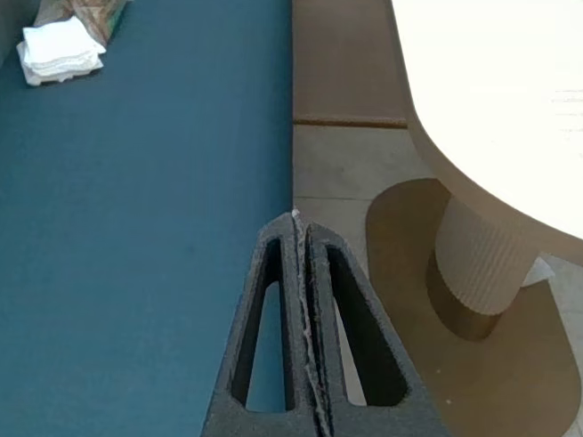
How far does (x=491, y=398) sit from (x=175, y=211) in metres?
0.71

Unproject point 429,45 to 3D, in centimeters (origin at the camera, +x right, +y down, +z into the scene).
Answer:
(11.5, -14.5, 51.3)

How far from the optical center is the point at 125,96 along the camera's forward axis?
3.086 feet

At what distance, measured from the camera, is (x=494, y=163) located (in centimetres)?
40.1

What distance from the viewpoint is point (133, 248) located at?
0.70 meters

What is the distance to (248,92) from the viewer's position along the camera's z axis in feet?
3.16

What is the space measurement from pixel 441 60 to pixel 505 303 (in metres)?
0.73

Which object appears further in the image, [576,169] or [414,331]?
[414,331]

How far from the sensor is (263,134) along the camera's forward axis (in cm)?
88.9

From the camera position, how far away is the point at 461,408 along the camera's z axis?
3.501 feet

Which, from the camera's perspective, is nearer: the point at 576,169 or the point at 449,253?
the point at 576,169

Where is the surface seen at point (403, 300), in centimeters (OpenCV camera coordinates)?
(23.3, 17.3, 123.8)

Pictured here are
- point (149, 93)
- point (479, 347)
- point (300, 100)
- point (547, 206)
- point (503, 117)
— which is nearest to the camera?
point (547, 206)

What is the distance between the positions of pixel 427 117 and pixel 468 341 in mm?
844

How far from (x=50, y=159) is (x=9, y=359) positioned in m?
0.34

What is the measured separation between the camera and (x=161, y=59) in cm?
102.7

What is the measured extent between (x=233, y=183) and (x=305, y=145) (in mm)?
886

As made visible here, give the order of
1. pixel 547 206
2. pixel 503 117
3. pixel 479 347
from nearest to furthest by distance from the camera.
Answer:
pixel 547 206 → pixel 503 117 → pixel 479 347

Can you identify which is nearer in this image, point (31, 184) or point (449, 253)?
point (31, 184)

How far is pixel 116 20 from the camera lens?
1.11 metres

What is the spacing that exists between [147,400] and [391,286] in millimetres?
793

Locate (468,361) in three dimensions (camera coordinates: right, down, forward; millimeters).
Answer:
(342, 279, 1141)

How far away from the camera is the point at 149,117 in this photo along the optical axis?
0.90 metres
